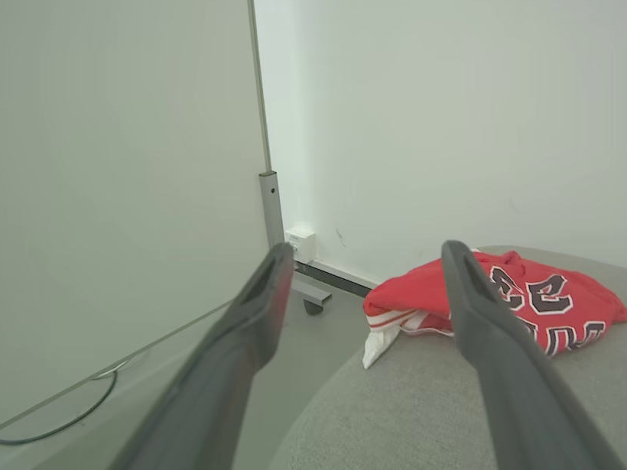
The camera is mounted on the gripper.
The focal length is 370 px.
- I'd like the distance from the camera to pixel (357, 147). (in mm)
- 892 mm
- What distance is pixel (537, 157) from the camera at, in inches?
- 24.8 in
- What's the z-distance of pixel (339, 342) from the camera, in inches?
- 33.9 in
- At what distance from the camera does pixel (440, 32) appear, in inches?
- 27.1 in
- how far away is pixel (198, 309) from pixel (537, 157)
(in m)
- 0.782 m
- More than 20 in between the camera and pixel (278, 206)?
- yes
